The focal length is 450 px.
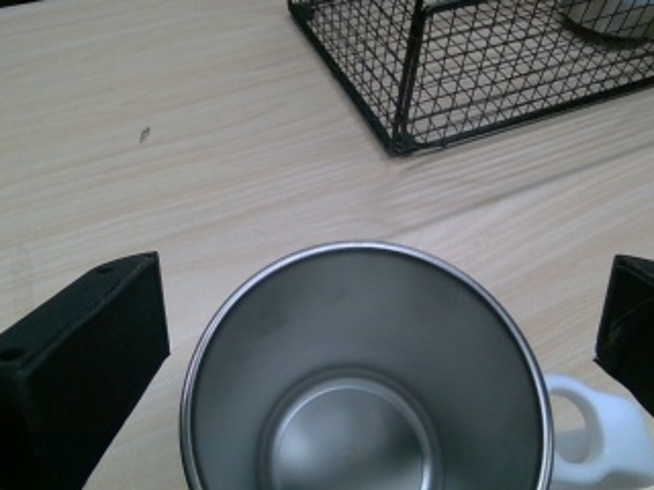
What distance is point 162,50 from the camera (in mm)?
362

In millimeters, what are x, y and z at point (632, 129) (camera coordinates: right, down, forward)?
(216, -82, 305)

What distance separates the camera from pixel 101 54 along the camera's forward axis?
0.360 meters

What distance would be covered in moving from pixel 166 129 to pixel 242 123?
0.051m

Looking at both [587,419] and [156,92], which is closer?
[587,419]

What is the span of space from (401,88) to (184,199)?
0.142 metres

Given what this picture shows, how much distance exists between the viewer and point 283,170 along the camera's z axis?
284 mm

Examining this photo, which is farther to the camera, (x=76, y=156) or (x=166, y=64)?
(x=166, y=64)

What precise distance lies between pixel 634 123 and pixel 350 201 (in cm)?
21.9

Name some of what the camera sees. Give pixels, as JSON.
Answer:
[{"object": "steel mug", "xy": [364, 376]}]

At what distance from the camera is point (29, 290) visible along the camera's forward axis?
0.237 metres

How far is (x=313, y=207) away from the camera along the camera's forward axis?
266 millimetres

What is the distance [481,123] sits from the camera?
30.6cm

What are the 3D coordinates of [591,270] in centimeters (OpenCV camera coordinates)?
(14.6, 1.4, 23.9)

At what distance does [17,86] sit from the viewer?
0.336m

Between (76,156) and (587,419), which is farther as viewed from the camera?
(76,156)

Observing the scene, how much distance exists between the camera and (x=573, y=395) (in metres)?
0.114

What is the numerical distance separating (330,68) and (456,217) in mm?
162
